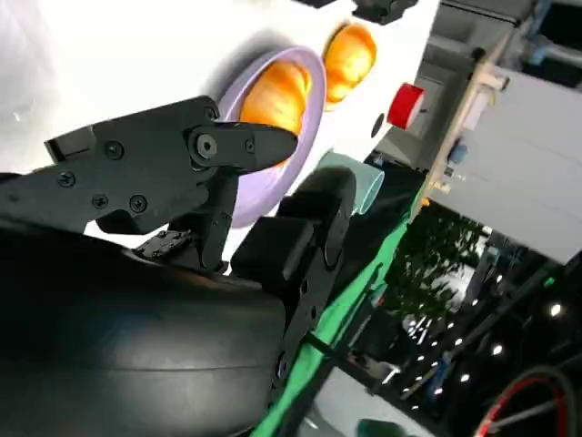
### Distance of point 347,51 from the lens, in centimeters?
41.1

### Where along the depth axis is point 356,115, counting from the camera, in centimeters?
62.8

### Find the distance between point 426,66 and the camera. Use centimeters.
204.4

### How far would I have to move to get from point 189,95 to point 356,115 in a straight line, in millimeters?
412

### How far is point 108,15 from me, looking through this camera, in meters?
0.196

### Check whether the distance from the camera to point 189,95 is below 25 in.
Yes.

